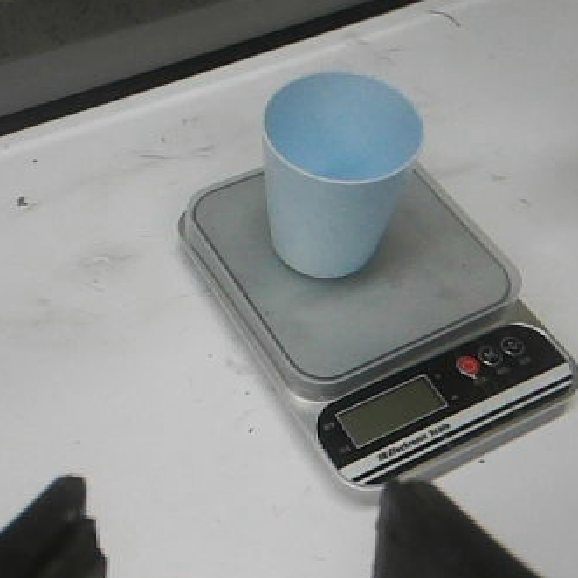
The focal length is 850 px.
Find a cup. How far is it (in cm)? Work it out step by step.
Pixel: (343, 131)
Edge pixels: (343, 72), (343, 275)
Apparent span = 275 − 72 = 203 px
True span ≈ 9.9 cm
Depth = focal length × true span ÷ apparent span = 850 × 9.9 ÷ 203 = 41.5 cm
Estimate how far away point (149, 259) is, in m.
0.50
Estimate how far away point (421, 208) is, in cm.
48.2
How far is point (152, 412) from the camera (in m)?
0.44
